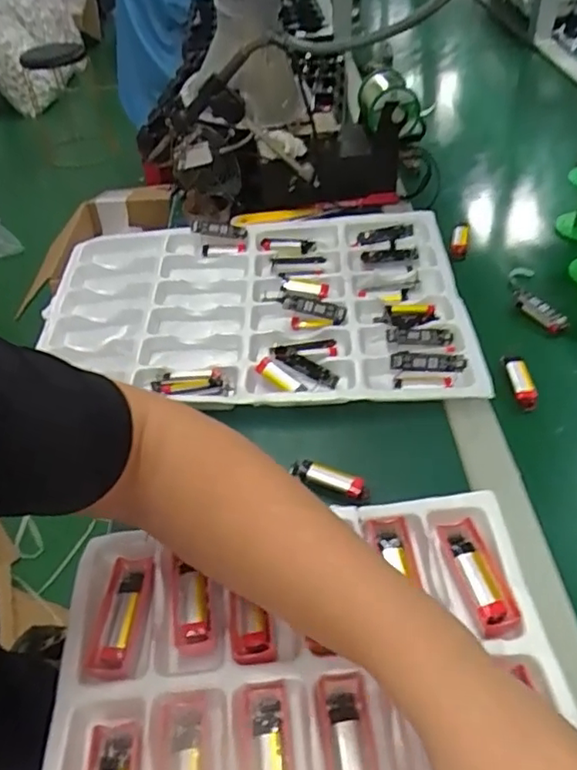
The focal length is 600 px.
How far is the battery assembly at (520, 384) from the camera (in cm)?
56.8
